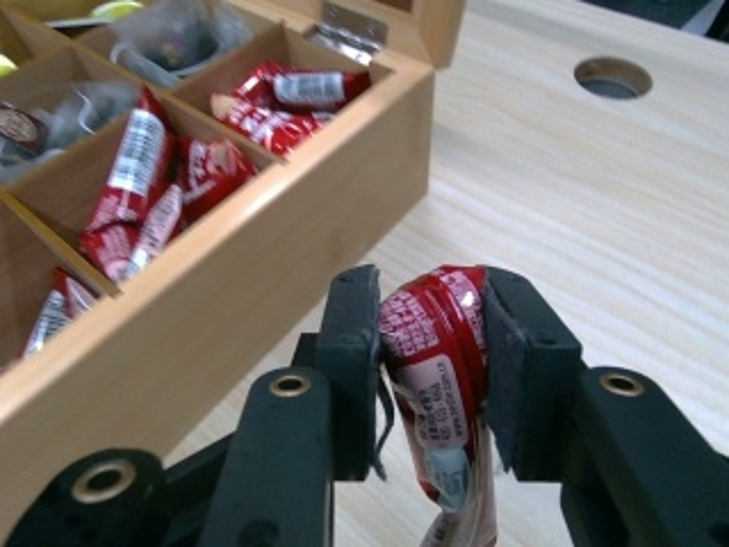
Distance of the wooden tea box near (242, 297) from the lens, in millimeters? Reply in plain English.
The distance between the lens and the wooden tea box near (242, 297) is 180 millimeters.
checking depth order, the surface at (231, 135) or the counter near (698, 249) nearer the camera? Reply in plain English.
When the surface at (231, 135) and the counter near (698, 249) are compared by distance to the camera, the closer is the surface at (231, 135).
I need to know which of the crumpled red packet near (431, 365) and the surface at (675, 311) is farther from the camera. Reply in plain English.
Depth comparison of the crumpled red packet near (431, 365) and the surface at (675, 311): the farther is the surface at (675, 311).
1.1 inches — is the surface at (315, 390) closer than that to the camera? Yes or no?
No.
